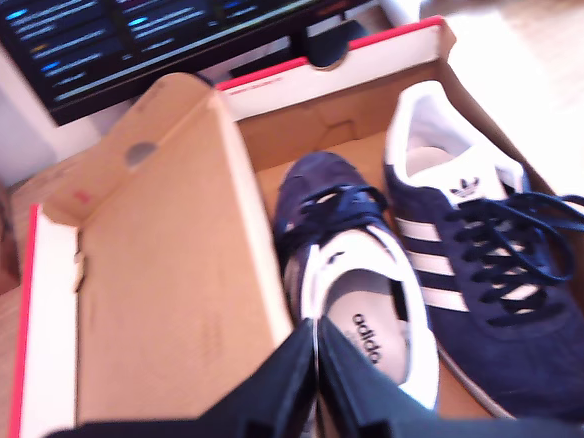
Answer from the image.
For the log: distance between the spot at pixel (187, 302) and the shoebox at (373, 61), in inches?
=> 10.5
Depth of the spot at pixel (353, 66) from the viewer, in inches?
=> 16.1
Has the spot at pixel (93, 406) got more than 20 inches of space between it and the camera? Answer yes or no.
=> No.
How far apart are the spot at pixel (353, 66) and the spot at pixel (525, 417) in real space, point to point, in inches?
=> 12.1
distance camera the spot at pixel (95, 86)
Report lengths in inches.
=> 15.7
